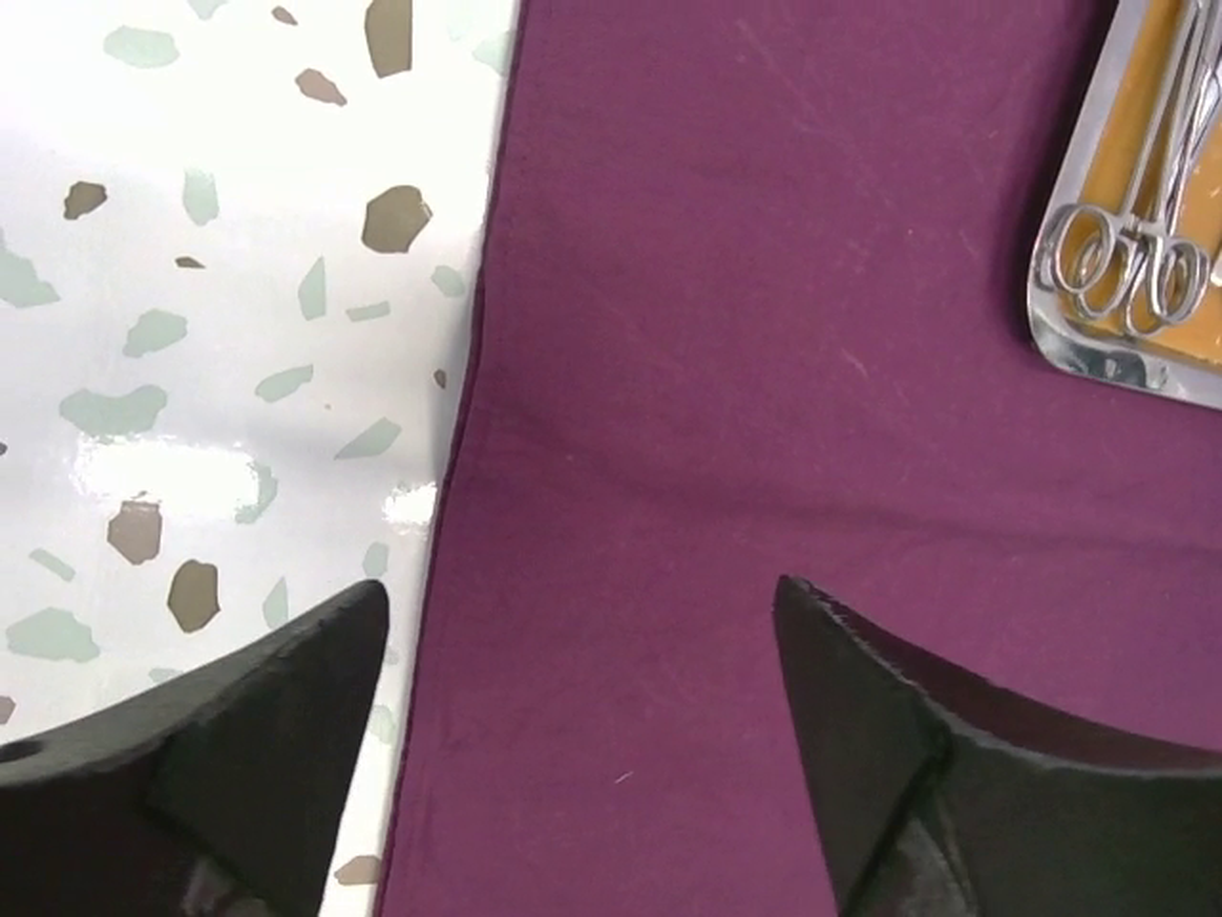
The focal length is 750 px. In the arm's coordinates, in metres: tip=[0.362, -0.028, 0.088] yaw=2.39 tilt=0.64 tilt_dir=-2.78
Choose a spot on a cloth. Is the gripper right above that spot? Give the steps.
Cloth: pixel (760, 367)
Spot straight below the gripper: (511, 482)
Offset right in the picture ≈ 0.079 m
Offset up in the picture ≈ 0.030 m
Picture right, in the arm's axes = (cos(yaw), sin(yaw)) = (cos(2.39), sin(2.39)) = (-0.731, 0.683)
Picture up, in the arm's axes = (-sin(yaw), cos(yaw)) = (-0.683, -0.731)
Move = offset right × picture right + offset up × picture up = 0.079 × (-0.731, 0.683) + 0.030 × (-0.683, -0.731) = (-0.078, 0.032) m
Goal = tip + move = (0.362, -0.028) + (-0.078, 0.032) = (0.284, 0.004) m
Distance to move = √((-0.078)² + 0.032²) = 0.084 m
Lined up (within 0.02 m)? 0.084 ≥ 0.02, so no
